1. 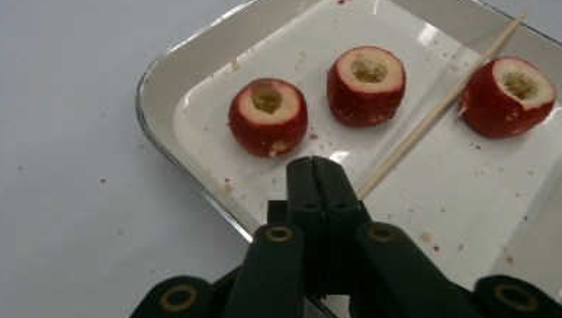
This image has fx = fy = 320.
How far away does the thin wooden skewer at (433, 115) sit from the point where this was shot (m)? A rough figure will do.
It's about 0.13m away.
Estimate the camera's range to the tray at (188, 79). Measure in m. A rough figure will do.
That's 0.13m.
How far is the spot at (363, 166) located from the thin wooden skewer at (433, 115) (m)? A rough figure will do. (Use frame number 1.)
Estimated: 0.04m.
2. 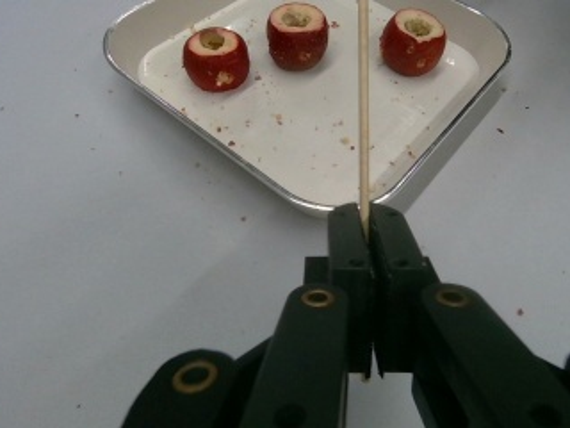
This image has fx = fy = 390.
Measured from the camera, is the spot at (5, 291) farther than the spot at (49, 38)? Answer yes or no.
No.
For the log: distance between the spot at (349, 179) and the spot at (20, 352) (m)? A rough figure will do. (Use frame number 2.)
The distance is about 0.13m.
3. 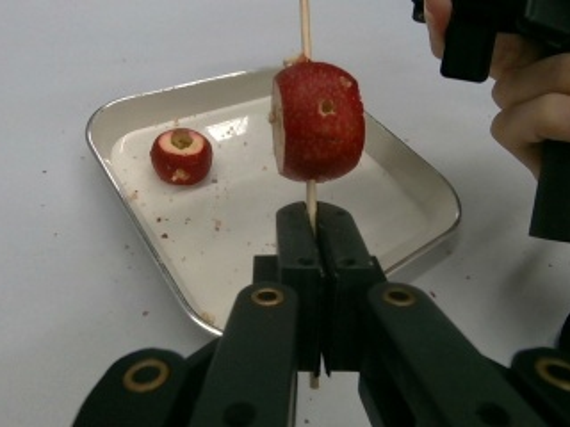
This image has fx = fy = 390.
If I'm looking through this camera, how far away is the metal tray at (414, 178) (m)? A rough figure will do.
It's 0.22m away.
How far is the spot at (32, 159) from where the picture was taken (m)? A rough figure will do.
The spot at (32, 159) sits about 0.19m away.
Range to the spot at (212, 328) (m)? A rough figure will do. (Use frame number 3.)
0.13m or so.
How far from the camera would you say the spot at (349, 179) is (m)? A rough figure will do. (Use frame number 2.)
0.16m.
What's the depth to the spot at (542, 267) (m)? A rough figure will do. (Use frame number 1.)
0.11m from the camera.
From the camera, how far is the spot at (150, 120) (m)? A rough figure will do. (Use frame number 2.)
About 0.18m.
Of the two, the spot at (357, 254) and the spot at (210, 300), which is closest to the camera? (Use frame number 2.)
The closer one is the spot at (357, 254).
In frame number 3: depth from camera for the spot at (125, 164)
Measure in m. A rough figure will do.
Approximately 0.19m.
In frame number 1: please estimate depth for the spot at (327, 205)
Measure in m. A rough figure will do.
0.08m.
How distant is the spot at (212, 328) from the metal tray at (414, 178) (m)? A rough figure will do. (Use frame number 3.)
About 0.14m.
